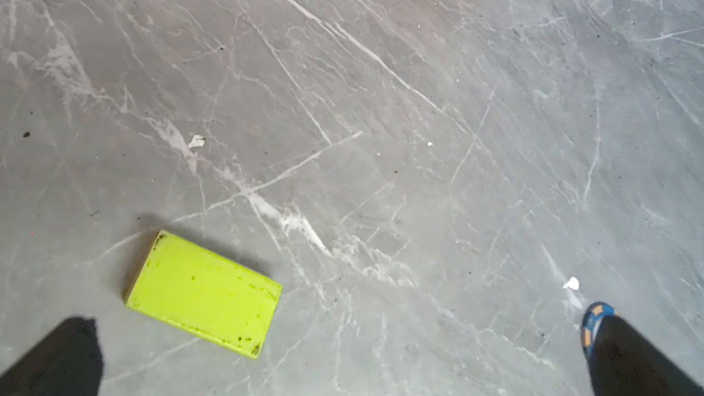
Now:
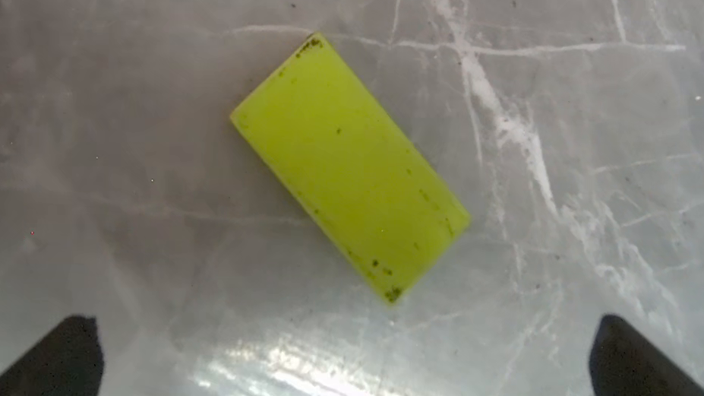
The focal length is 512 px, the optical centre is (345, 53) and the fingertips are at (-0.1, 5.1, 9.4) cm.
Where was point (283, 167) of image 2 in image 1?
[169, 315]
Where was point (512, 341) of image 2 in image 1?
[334, 339]
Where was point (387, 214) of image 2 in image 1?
[236, 308]
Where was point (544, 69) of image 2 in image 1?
[295, 180]
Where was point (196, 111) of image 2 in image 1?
[100, 313]
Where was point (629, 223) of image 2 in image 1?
[369, 238]
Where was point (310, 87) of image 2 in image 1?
[166, 261]
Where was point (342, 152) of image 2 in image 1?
[198, 288]
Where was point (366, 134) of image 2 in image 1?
[208, 271]
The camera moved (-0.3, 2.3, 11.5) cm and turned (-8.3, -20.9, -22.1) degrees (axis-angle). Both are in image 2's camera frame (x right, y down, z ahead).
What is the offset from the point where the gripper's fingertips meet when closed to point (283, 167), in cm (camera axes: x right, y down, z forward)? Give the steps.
Same point in image 1: (169, 315)
Lens distortion: small, but non-square pixels can throw off triangulation
Depth ~ 12.5 cm
Right of the camera ~ -1.5 cm
Down from the camera ~ 2.6 cm
From the fingertips = (right, down, depth) - fingertips = (-1.5, 2.6, 12.5) - (-0.1, 5.1, 9.4) = (-1.4, -2.5, 3.1) cm
Would the fingertips close on that exact spot? no
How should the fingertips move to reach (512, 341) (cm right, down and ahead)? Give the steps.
Same point in image 1: (334, 339)
Lens distortion: small, but non-square pixels can throw off triangulation
Depth ~ 14.6 cm
Right of the camera ~ 4.8 cm
Down from the camera ~ 7.7 cm
From the fingertips = (right, down, depth) - fingertips = (4.8, 7.7, 14.6) - (-0.1, 5.1, 9.4) = (4.9, 2.6, 5.2) cm
Would the fingertips close on that exact spot? no
